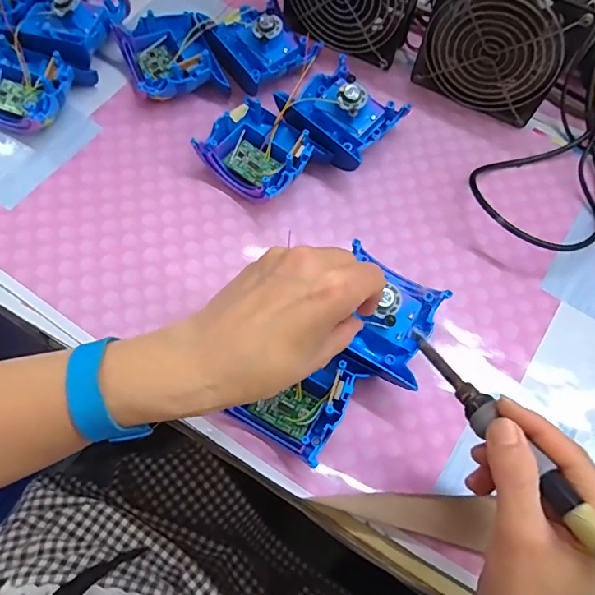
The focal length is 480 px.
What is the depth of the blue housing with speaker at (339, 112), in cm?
42.5
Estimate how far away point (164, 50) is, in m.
0.422
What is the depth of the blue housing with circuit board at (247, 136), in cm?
40.9
